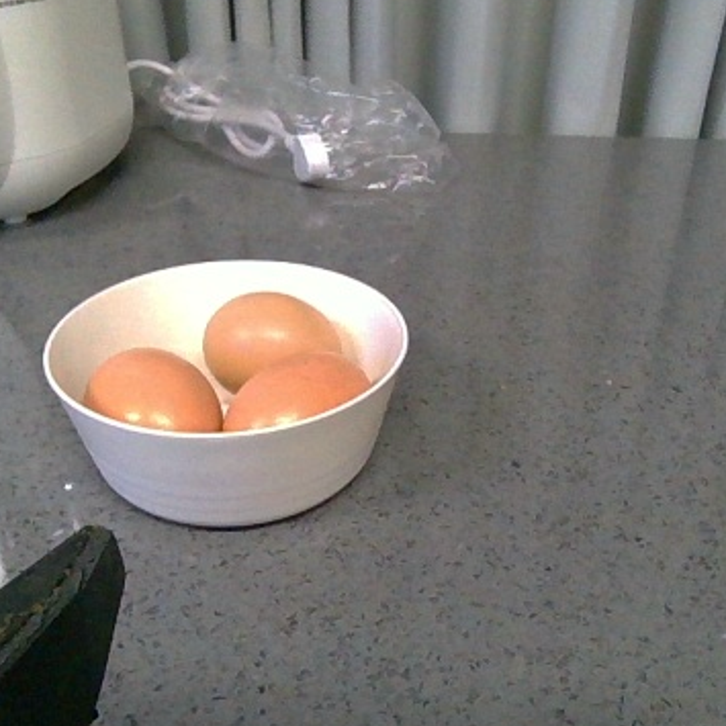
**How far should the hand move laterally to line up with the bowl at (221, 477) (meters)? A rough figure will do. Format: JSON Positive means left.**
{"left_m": 0.05}

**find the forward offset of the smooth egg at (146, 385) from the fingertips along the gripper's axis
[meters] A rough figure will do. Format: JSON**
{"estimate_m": 0.14}

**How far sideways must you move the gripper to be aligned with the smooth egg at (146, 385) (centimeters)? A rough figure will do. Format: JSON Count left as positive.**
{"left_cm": 8}

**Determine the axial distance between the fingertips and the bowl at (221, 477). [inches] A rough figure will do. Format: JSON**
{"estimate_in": 4}

